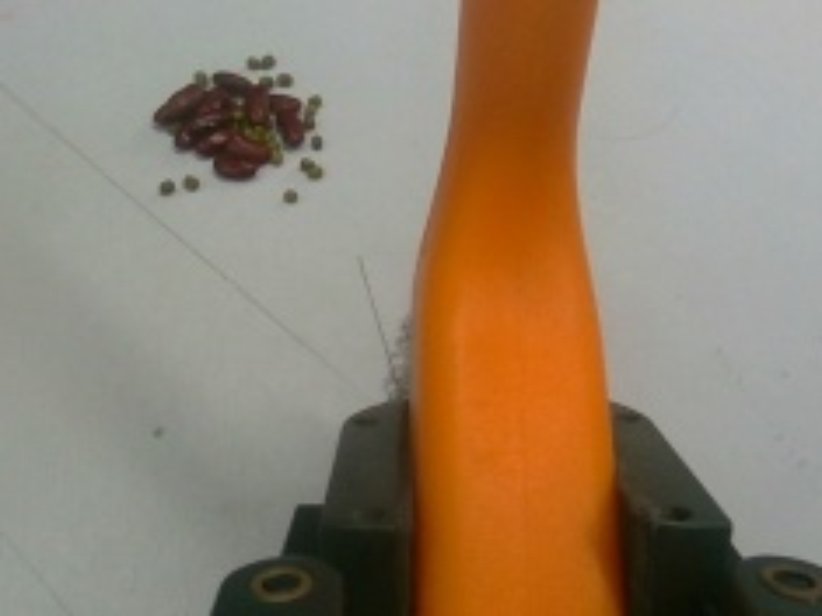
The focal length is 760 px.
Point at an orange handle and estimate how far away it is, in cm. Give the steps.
Pixel: (515, 400)
Endpoints: (411, 420), (610, 420)
Span in the image = 610 - 411 = 199 px
Physical span ~ 2.4 cm
Distance = focal length * physical span / span in the image = 760 * 2.4 / 199 = 9.2 cm
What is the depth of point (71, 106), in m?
0.268
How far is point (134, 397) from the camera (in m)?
0.210
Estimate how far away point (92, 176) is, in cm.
25.1
